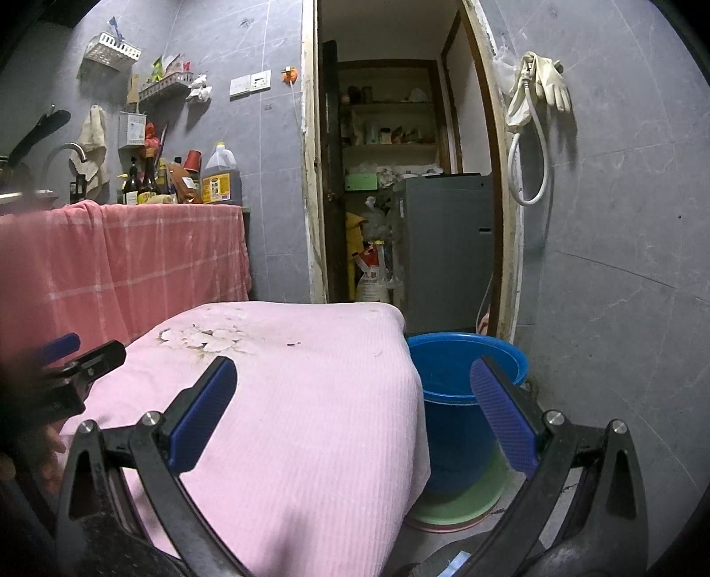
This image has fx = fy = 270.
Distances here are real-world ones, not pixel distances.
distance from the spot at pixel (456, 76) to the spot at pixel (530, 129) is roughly 1.21 m
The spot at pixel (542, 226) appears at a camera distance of 0.80 m.
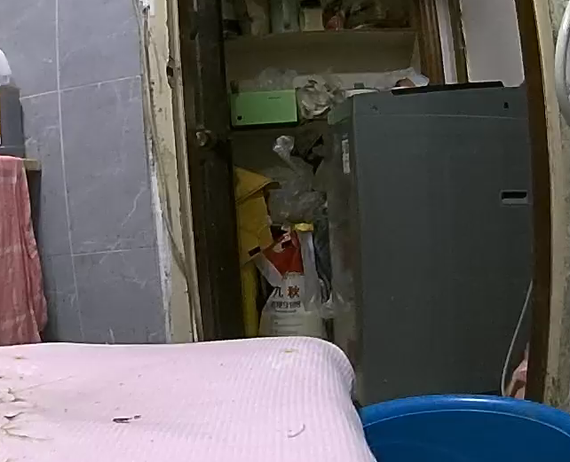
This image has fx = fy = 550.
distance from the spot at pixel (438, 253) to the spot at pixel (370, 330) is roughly 0.25 m
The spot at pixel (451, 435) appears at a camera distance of 0.55 m.
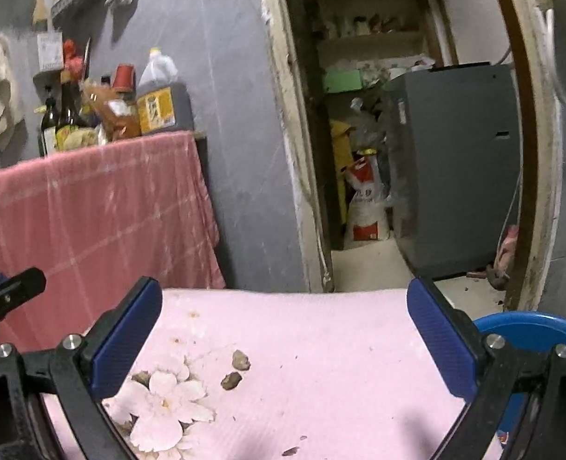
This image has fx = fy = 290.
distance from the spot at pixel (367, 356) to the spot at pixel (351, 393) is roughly 0.05 m
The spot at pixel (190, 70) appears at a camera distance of 0.64 m.
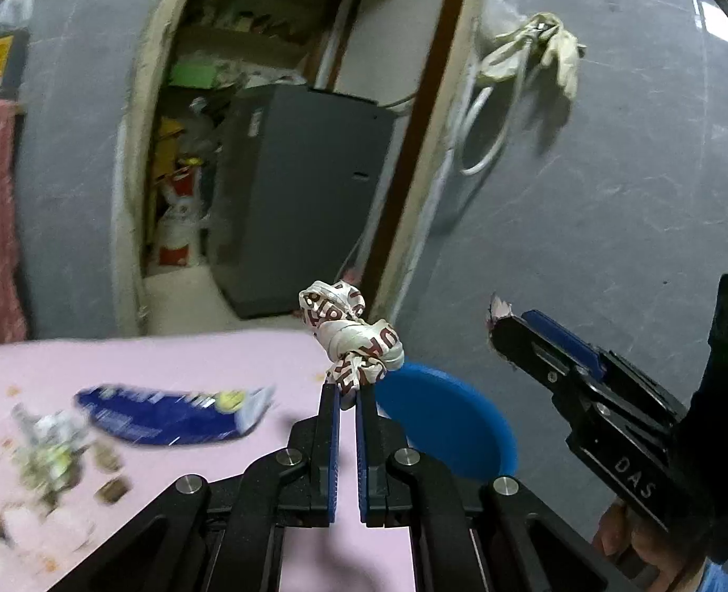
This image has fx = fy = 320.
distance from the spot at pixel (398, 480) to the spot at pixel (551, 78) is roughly 0.95 m
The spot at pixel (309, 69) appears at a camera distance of 1.52 m.
